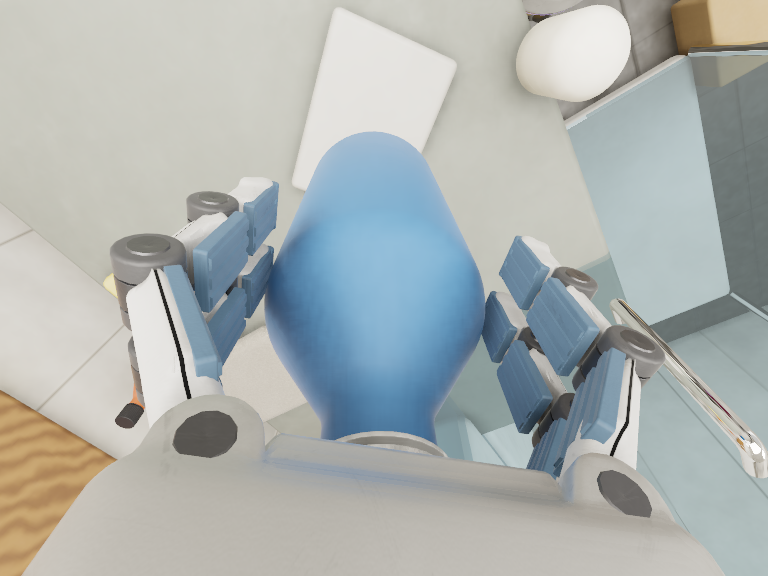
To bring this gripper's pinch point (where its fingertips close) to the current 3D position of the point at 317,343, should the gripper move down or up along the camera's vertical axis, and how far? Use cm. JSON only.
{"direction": "down", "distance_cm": 2.5}

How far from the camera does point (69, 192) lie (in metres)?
0.686

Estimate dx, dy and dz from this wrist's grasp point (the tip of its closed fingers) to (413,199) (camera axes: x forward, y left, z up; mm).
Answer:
(9, -11, 32)

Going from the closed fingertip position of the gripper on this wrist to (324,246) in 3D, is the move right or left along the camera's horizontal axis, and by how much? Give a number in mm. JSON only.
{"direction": "left", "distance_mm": 24}

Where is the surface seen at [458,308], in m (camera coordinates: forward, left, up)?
(0.134, -0.027, -0.008)

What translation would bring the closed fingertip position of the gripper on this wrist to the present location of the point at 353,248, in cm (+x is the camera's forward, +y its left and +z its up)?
(-2.0, 1.3, 0.8)

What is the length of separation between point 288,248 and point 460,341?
76mm

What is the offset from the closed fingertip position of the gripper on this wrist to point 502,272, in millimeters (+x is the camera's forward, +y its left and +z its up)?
(7, -49, 0)

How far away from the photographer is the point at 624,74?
1344 millimetres

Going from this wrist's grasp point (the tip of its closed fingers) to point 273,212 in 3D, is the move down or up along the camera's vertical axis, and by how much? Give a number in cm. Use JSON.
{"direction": "up", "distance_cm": 2.2}

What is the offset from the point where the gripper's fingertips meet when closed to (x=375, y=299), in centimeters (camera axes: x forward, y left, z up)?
(-2.8, 0.5, -1.0)

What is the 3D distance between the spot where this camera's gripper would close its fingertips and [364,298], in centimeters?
3.1

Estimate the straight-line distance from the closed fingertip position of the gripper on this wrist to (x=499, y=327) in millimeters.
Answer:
51

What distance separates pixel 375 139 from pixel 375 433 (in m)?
0.204

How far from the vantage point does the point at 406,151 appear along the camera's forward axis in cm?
23.8

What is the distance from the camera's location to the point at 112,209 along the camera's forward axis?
2.306ft

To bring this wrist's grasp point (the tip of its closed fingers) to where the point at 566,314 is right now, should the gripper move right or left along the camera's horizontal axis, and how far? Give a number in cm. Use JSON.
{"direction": "right", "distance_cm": 5.3}

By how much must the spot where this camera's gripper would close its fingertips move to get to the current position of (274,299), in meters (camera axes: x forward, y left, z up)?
(-0.007, 0.045, -0.011)

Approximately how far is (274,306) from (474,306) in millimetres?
78

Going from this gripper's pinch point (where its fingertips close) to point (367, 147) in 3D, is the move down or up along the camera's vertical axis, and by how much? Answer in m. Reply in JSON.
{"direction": "up", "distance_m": 0.081}
